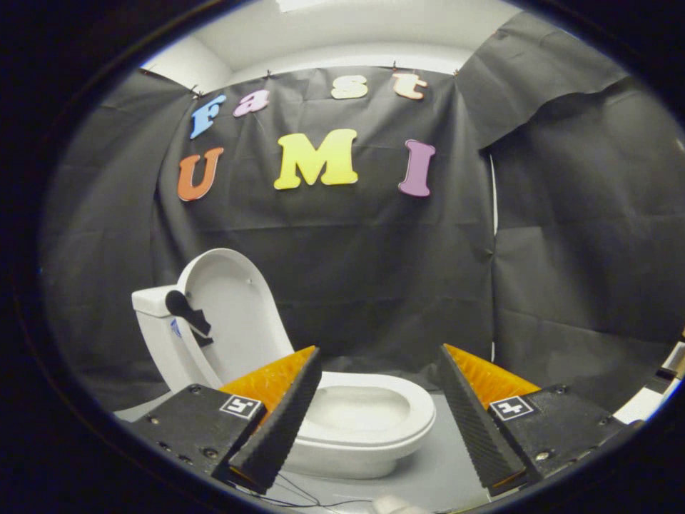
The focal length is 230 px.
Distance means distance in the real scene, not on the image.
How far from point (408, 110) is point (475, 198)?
661 mm

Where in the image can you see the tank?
(153,304)

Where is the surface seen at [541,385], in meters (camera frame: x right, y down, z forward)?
(0.653, 0.527, 0.430)

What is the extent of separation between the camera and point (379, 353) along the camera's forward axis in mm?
1128

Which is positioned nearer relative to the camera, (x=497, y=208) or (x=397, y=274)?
(x=497, y=208)

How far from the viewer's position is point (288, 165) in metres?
1.037

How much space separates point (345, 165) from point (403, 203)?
34.0 centimetres

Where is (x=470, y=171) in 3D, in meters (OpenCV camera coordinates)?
(0.572, -0.464, 0.873)

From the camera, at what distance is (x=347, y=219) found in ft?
3.430

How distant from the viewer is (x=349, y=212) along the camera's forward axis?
1.038m

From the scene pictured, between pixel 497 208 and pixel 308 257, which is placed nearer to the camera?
pixel 497 208

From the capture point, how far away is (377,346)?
3.692ft

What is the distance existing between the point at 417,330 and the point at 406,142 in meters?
1.093

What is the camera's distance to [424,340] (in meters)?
1.082

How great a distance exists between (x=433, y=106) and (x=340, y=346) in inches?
63.13

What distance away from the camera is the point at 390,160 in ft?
3.217

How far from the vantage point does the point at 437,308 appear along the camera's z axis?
3.455ft
